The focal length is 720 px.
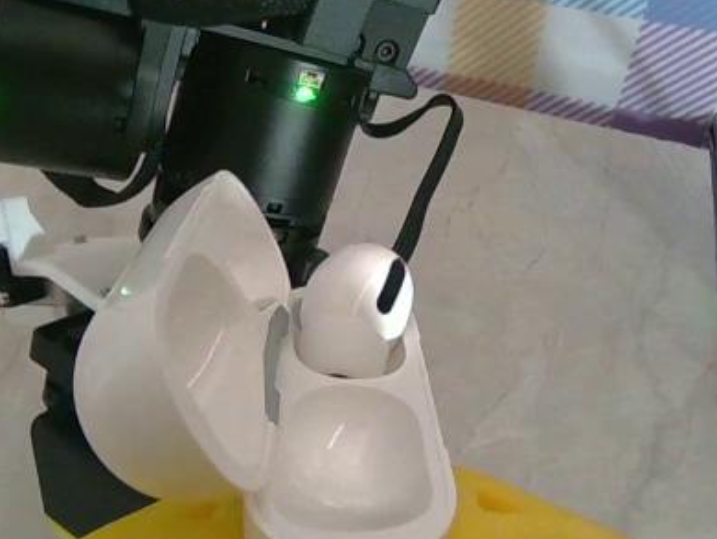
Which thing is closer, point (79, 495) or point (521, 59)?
point (79, 495)

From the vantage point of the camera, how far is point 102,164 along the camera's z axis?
192mm

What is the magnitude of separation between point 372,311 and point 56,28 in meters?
0.126

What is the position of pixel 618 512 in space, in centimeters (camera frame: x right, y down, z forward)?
(11.9, 11.1, 33.7)

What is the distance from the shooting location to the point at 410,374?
9.1cm

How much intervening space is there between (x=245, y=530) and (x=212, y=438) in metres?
0.012

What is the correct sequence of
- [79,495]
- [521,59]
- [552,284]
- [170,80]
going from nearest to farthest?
[170,80]
[79,495]
[552,284]
[521,59]

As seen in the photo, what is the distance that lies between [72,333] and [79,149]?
64 millimetres

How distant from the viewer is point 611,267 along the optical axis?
487 mm

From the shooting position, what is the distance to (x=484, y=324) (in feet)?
1.419

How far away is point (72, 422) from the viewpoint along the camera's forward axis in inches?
9.42

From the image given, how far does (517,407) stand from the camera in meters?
0.382

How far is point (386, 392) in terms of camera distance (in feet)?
0.278

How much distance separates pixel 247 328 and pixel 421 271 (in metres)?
0.386

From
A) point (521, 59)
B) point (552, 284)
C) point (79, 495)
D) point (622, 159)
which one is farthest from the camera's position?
point (521, 59)

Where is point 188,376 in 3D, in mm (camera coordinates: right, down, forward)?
(-16, 10, 69)

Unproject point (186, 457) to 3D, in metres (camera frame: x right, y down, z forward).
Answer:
(-0.015, 0.016, 0.062)

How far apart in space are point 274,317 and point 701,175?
1.936 feet

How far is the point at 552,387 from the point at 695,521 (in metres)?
0.093

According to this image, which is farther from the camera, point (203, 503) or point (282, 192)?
point (282, 192)

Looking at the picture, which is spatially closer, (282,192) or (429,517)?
(429,517)

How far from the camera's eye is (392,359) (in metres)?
0.097

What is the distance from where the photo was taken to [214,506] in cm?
7.5
